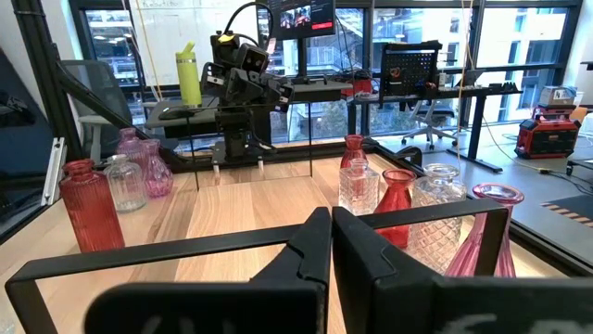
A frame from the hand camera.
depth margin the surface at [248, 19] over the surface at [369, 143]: 6.7 ft
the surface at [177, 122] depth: 1.9 ft
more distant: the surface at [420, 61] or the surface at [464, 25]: the surface at [464, 25]
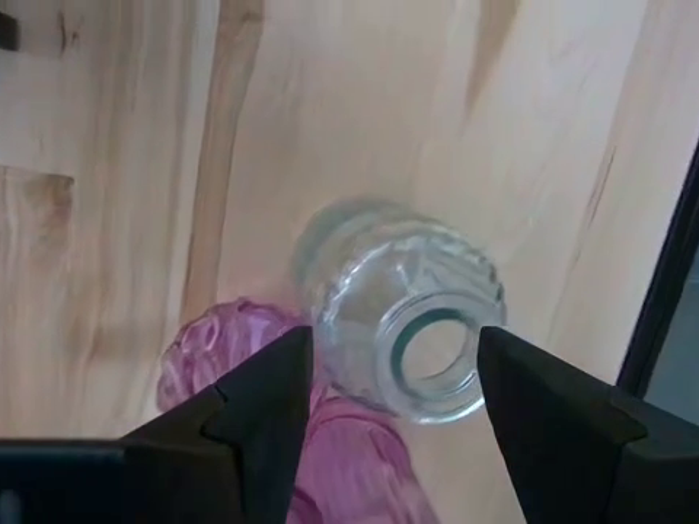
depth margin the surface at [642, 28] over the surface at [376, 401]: 0.3 ft
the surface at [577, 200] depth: 0.7 ft
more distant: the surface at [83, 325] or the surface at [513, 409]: the surface at [83, 325]
